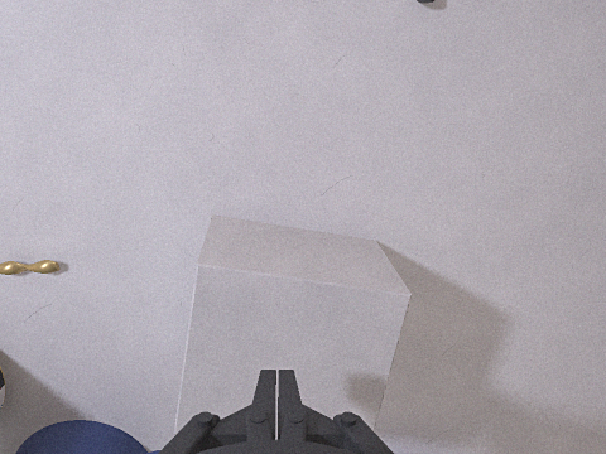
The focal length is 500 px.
How far away does the box at pixel <291, 319> sit from the point where this was shot (cm)? Digits only. -> 20.0
How far away does the point at <592, 400> sit from the point where this was shot (cm)? Digits only. -> 30.8
How far away does the point at <220, 169> sit from the point where this was shot (cm)? Digits only. -> 24.7
How far away does the point at <52, 450> sit from the point where this was shot (cm)? Digits only. -> 26.1
How far away does the point at <129, 88> sit from the point where this was shot (cm)? Digits only. -> 23.2
How far away does the point at <551, 324> sit from the point where this was shot (cm)? Digits only. -> 28.9
